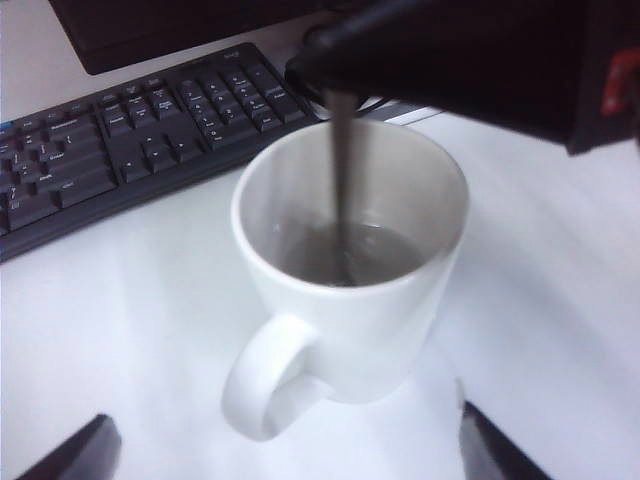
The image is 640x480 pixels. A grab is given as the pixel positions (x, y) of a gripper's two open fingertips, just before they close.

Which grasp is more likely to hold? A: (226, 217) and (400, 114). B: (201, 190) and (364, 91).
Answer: A

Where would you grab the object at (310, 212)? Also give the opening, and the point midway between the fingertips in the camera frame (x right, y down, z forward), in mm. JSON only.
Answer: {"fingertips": [[223, 216], [438, 133]], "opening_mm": 89, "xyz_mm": [3, -25, 168]}

